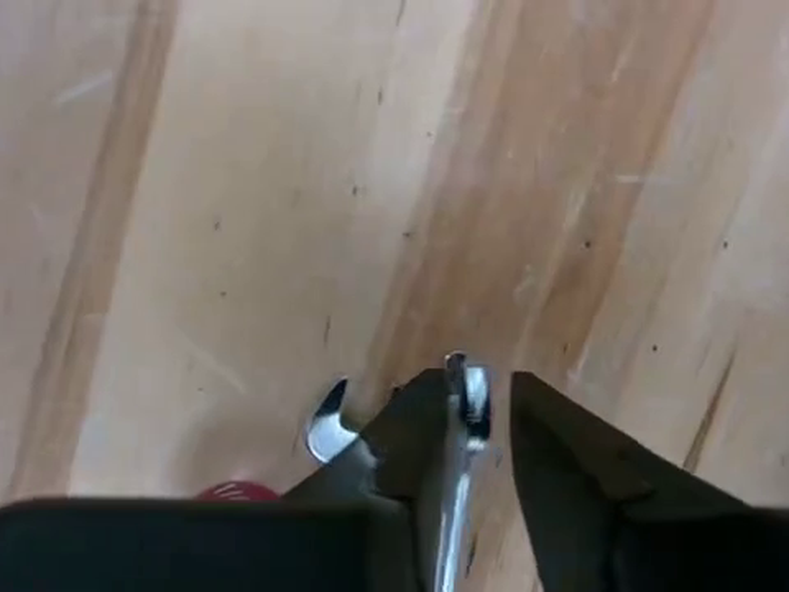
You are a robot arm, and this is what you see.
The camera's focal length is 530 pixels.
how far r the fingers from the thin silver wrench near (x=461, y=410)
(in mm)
7
